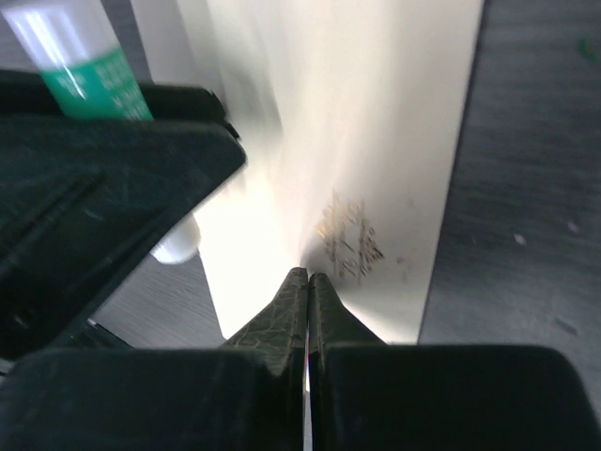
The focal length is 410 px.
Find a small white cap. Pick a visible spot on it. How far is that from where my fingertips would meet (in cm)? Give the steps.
Where the fingertips would meet: pixel (308, 280), depth: about 14.9 cm
Small white cap: pixel (63, 30), depth: about 8.4 cm
Forward = object depth - fingertip depth = 8.4 - 14.9 = -6.5 cm
Right of the fingertips: about -5.0 cm
Down from the fingertips: about -6.0 cm
Distance = sqrt(forward^2 + right^2 + down^2) = sqrt((-6.5)^2 + (-5.0)^2 + (-6.0)^2) = 10.2 cm
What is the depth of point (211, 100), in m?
0.125
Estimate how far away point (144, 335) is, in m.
0.343
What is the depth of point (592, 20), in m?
0.067
